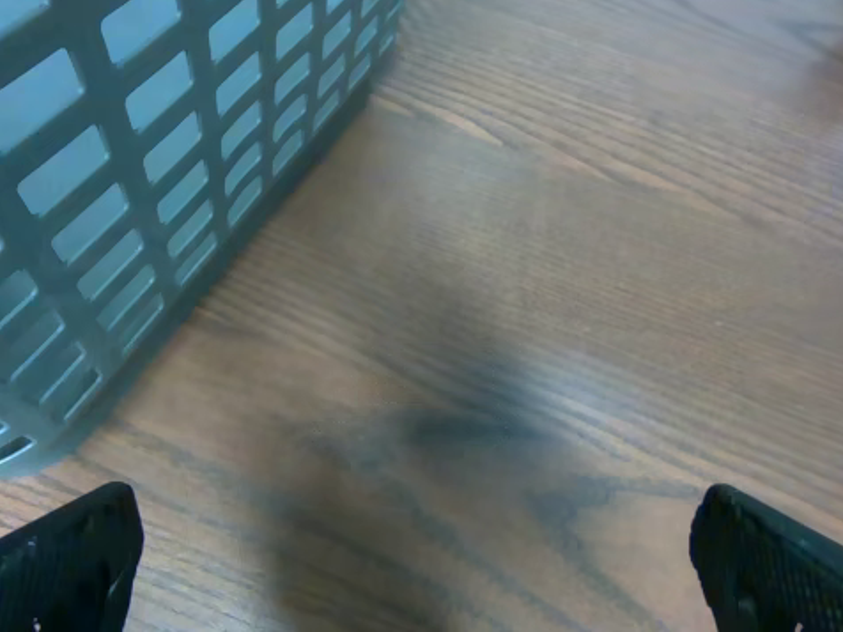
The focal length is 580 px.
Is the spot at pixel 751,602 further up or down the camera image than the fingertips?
The spot at pixel 751,602 is further down in the camera image.
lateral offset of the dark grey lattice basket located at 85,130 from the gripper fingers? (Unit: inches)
The horizontal offset in the image from the tool tip to the dark grey lattice basket located at 85,130 is 3.3 in left.
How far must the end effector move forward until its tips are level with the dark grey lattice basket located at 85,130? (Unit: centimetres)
The axial distance from the jaws to the dark grey lattice basket located at 85,130 is 8.1 cm.
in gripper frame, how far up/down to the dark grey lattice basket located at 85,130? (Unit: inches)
The up/down offset of the dark grey lattice basket located at 85,130 from the tool axis, in the gripper frame, is 2.0 in up.
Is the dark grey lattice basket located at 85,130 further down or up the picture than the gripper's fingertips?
In the picture, the dark grey lattice basket located at 85,130 appears further up.
